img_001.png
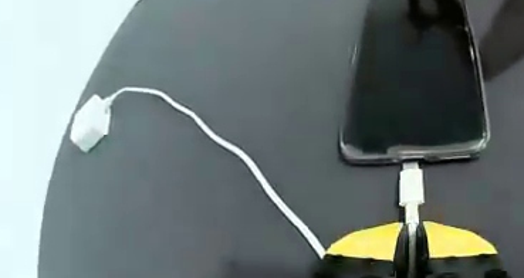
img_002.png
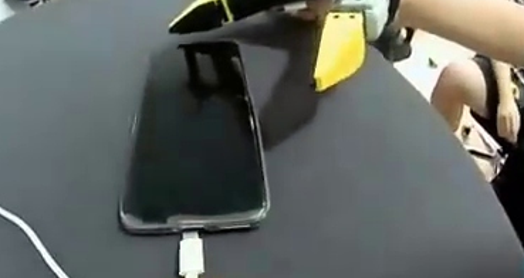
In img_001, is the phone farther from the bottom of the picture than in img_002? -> yes
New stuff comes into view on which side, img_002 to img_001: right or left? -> left
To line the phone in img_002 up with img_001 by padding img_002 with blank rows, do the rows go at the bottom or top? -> bottom
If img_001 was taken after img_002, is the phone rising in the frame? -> yes
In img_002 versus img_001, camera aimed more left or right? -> right
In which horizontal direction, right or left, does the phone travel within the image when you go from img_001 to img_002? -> left
